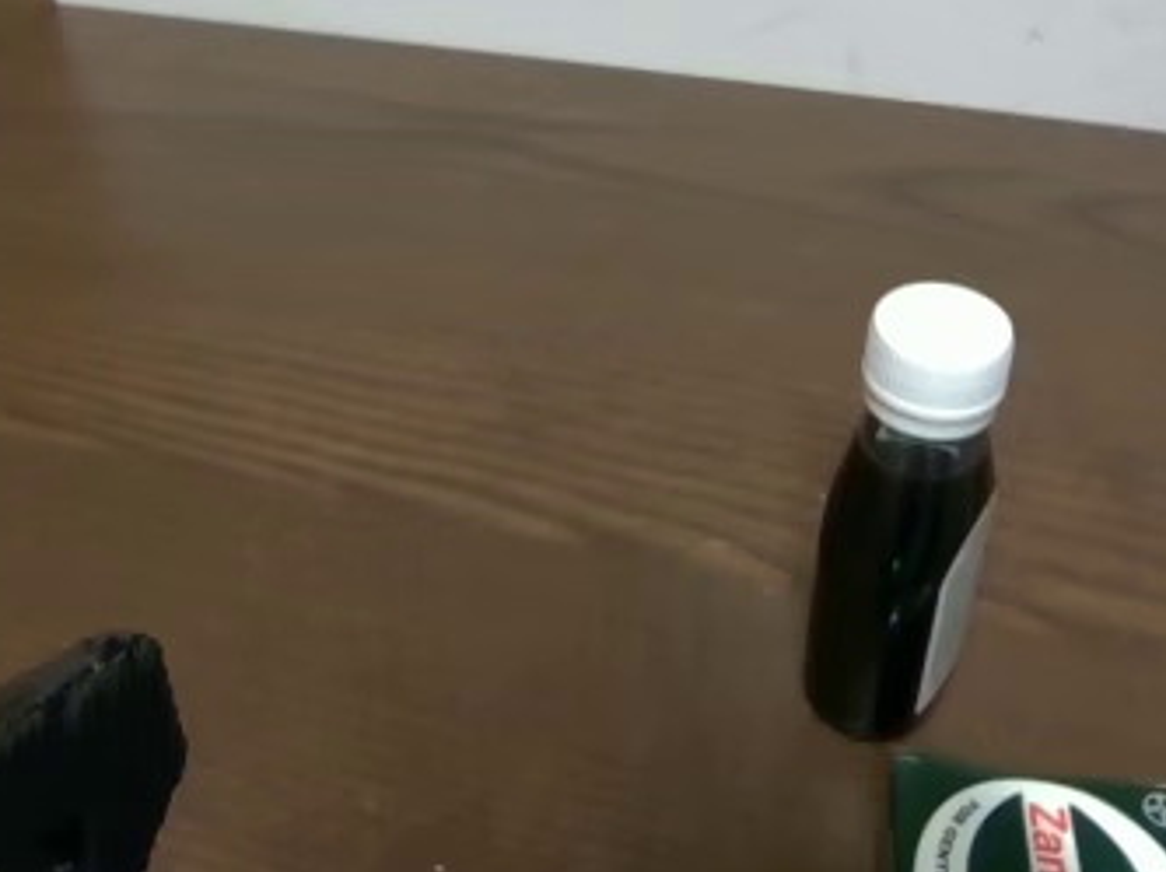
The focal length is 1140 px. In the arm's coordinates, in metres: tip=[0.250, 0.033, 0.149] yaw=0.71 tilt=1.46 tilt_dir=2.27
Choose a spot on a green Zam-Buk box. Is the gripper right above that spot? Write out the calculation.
Green Zam-Buk box: at (1010, 845)
Spot straight below the gripper: below the image
Offset right in the image: about 0.072 m
Offset up in the image: about 0.070 m
Image right, in the arm's axes = (cos(yaw), sin(yaw)) = (cos(0.71), sin(0.71)) = (0.758, 0.652)
Image up, in the arm's axes = (-sin(yaw), cos(yaw)) = (-0.652, 0.758)
Move = offset right * image right + offset up * image up = 0.072 * (0.758, 0.652) + 0.070 * (-0.652, 0.758) = (0.009, 0.100) m
Target = tip + move = (0.250, 0.033) + (0.009, 0.100) = (0.259, 0.133) m
Distance to move = sqrt(0.009^2 + 0.100^2) = 0.100 m
Lined up (within 0.02 m)? 0.100 >= 0.02, so no
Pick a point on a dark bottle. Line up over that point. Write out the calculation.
Dark bottle: at (915, 481)
Spot straight below the gripper: below the image
Offset right in the image: about 0.052 m
Offset up in the image: about 0.120 m
Image right, in the arm's axes = (cos(yaw), sin(yaw)) = (cos(0.71), sin(0.71)) = (0.758, 0.652)
Image up, in the arm's axes = (-sin(yaw), cos(yaw)) = (-0.652, 0.758)
Move = offset right * image right + offset up * image up = 0.052 * (0.758, 0.652) + 0.120 * (-0.652, 0.758) = (-0.039, 0.125) m
Target = tip + move = (0.250, 0.033) + (-0.039, 0.125) = (0.211, 0.158) m
Distance to move = sqrt((-0.039)^2 + 0.125^2) = 0.131 m
Lined up to begin with (within 0.02 m)? 0.131 >= 0.02, so no
